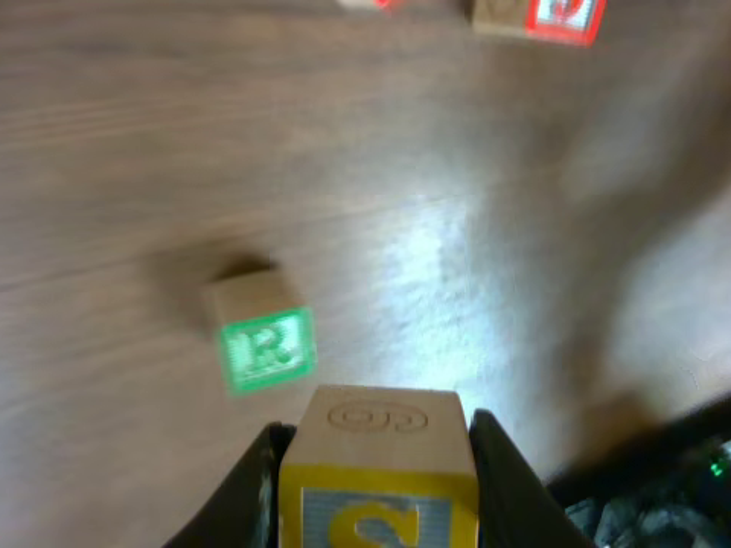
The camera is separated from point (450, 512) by 7.2 cm.
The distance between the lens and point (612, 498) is 36.2 cm.
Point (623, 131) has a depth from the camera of 23.1 cm.
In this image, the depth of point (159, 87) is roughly 15.3 cm.
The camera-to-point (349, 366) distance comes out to 23.4 cm.
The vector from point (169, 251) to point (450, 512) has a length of 14.0 cm.
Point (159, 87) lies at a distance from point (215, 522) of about 13.6 cm.
